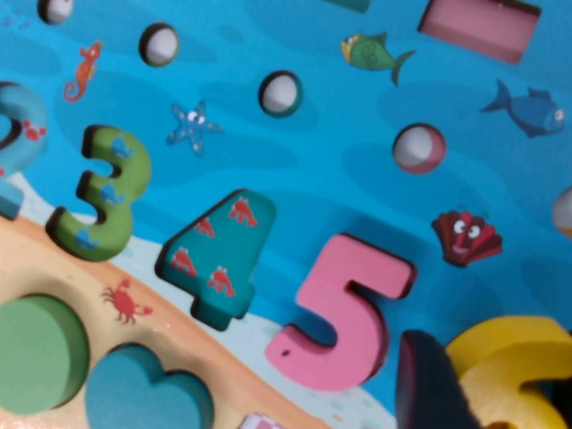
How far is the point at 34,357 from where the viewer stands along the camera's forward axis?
0.17 m

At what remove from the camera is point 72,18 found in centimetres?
16.9

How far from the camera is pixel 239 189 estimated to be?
156 mm

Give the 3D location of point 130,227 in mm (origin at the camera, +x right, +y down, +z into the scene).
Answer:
(-45, 2, 166)

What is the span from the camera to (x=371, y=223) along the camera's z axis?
5.74 inches

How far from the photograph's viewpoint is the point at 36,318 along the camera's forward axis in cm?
17.2

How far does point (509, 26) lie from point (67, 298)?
0.15 meters

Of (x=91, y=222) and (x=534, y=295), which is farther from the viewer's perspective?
(x=91, y=222)

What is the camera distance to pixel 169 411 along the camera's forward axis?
160mm

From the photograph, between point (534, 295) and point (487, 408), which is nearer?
point (487, 408)

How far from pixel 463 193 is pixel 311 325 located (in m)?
0.05

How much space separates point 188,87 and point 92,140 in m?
0.04

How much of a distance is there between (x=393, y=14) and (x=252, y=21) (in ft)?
0.13

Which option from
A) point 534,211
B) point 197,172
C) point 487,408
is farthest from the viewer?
point 197,172

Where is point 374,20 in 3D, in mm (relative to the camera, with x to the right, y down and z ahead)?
(25, -53, 144)

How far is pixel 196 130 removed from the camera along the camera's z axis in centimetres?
15.9

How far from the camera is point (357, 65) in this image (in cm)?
14.6

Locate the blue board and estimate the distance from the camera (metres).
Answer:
(340, 134), 0.147 metres
